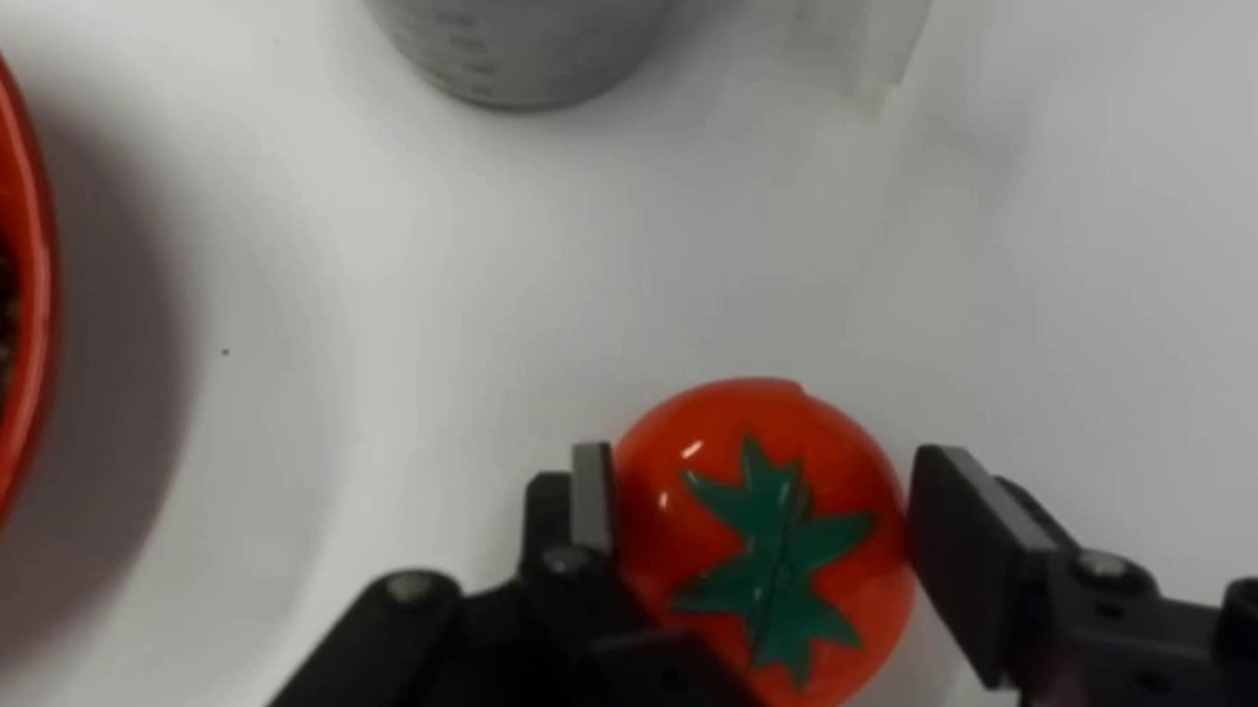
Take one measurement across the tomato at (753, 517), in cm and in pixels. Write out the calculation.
Actual size ~ 5.8 cm
Opposite edges: (637, 423), (898, 636)
Apparent size = sqrt((898 - 637)**2 + (636 - 423)**2) = 337 px
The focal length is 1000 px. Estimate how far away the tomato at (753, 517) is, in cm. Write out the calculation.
Depth = focal length * actual size / apparent size = 1000 * 5.8 / 337 = 17.2 cm
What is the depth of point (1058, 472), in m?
0.203
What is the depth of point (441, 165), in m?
0.215
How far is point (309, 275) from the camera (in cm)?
21.5
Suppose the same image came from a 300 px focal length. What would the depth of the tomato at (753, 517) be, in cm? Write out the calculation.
Depth = focal length * actual size / apparent size = 300 * 5.8 / 337 = 5.2 cm
